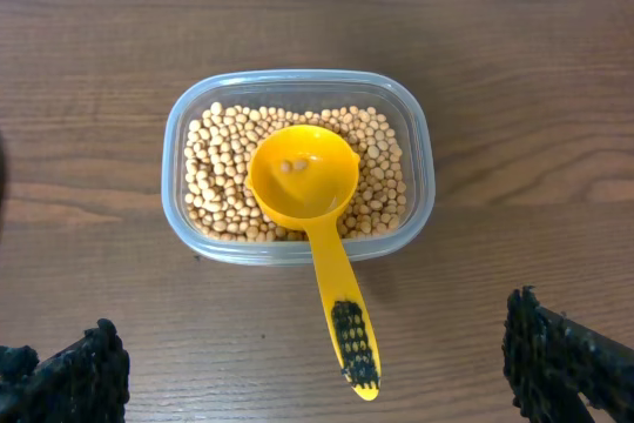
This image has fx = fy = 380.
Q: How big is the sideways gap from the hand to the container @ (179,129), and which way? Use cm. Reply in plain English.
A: The horizontal offset in the image from the tool tip to the container @ (179,129) is 7.6 centimetres to the left.
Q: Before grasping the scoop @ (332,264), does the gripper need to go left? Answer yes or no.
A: no
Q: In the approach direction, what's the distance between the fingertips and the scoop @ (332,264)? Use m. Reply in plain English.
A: The approach-axis offset between the TCP and the scoop @ (332,264) is 0.102 metres.
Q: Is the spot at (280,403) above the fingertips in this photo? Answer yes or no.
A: No.
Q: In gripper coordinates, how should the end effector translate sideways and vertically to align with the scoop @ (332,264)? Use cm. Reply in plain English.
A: To line the gripper up with the scoop @ (332,264) in its own frame, it should move 1.7 centimetres to the right and 4.1 centimetres down.
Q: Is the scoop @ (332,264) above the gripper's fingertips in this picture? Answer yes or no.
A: Yes.
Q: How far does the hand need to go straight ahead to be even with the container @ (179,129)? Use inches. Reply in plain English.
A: The fingertips would draw even with the container @ (179,129) after a forward move of 6.3 inches.
